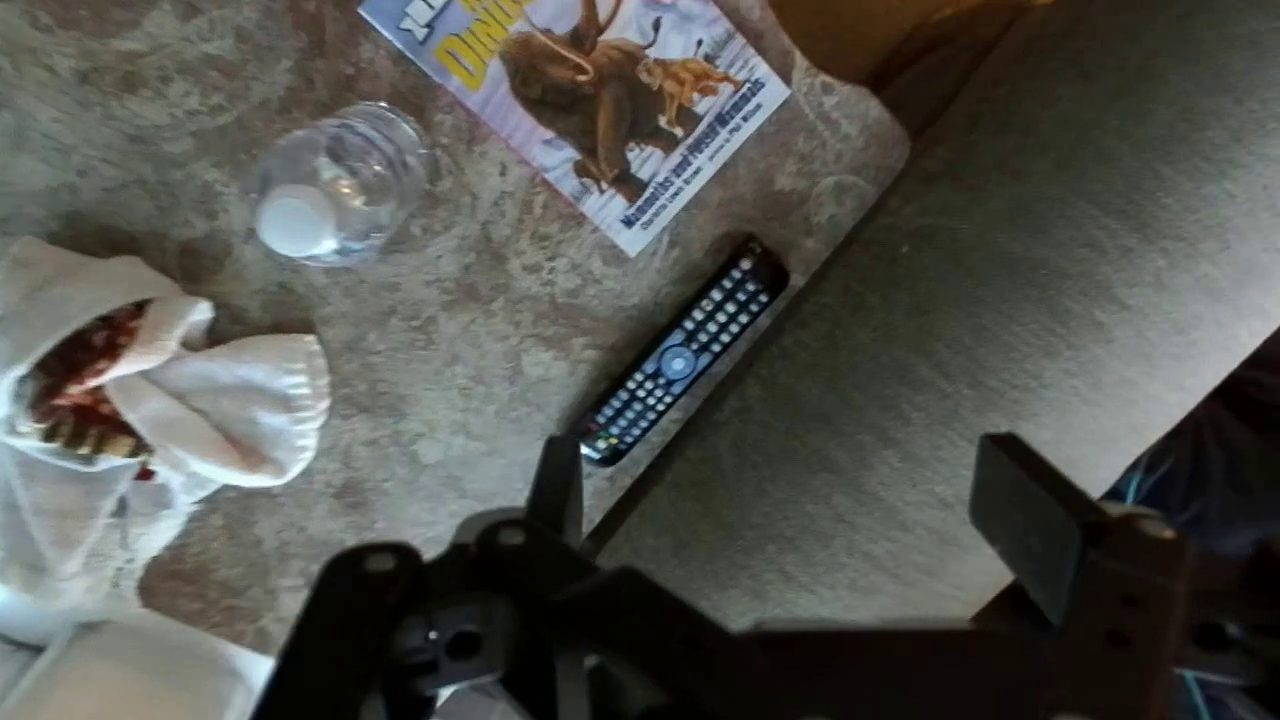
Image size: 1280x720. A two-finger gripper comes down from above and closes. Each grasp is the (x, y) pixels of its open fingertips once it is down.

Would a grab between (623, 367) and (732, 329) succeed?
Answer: No

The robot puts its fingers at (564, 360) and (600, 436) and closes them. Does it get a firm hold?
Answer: No

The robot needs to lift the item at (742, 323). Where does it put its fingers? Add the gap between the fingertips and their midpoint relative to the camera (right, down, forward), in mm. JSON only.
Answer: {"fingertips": [[633, 315], [718, 380]], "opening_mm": 87, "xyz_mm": [25, -13, 556]}

